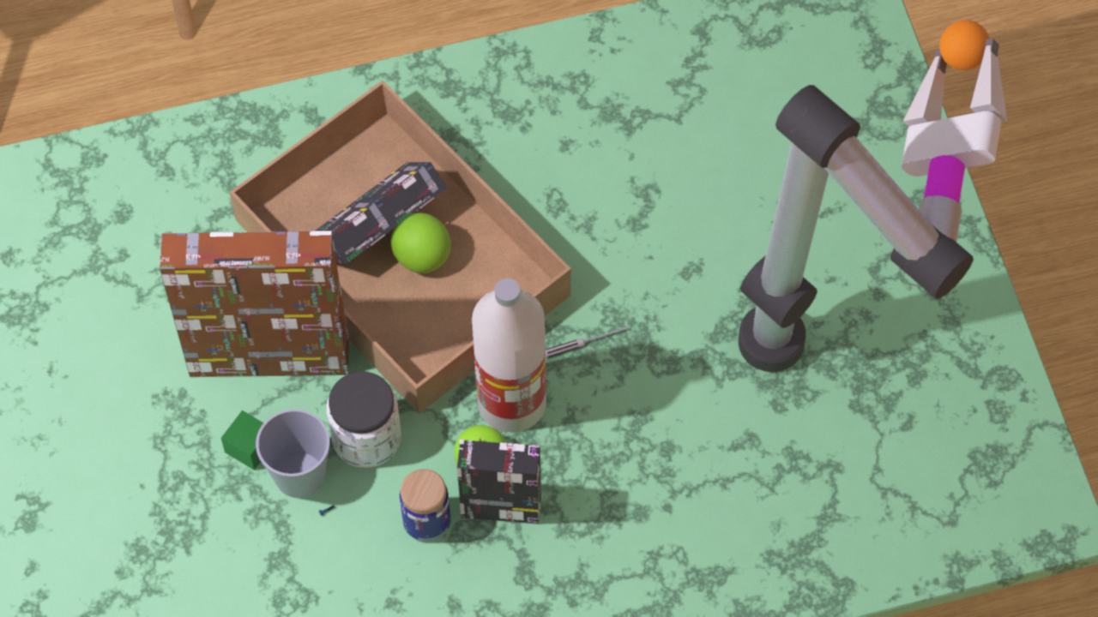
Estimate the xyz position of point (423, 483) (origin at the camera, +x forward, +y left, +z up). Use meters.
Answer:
(3.433, 0.154, -0.215)

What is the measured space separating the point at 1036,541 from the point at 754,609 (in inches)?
14.47

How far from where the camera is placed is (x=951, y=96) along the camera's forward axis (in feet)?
14.824

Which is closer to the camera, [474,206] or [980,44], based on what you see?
[980,44]

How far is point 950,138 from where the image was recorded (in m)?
3.311

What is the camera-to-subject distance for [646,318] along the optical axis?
3.648 m

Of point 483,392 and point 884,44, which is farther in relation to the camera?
point 884,44

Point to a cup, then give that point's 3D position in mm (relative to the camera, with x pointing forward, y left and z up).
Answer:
[294,452], at (3555, 323, -183)

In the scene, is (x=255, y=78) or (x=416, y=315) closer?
(x=416, y=315)

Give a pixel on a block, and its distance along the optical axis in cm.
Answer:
(243, 440), 352.1 cm

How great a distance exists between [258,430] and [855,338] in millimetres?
780

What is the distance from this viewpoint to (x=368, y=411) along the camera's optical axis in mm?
3464

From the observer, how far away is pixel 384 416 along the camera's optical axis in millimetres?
3460

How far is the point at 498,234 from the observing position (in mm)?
3703

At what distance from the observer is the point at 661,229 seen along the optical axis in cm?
370.9

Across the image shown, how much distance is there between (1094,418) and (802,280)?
957mm

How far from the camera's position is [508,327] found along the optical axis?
10.982 ft

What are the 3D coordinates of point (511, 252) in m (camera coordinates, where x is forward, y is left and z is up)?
(3.691, 0.049, 0.074)

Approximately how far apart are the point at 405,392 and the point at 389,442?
0.087 meters
